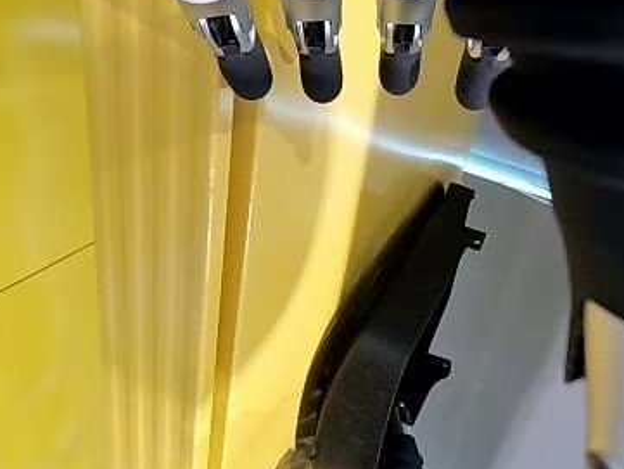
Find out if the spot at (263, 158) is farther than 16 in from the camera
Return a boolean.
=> False
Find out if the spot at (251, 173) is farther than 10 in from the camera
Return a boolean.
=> False
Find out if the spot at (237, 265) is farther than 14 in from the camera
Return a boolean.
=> False
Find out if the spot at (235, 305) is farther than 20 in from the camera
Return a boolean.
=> False
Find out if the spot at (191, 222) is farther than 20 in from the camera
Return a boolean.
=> False
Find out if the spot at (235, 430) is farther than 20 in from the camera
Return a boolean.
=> False
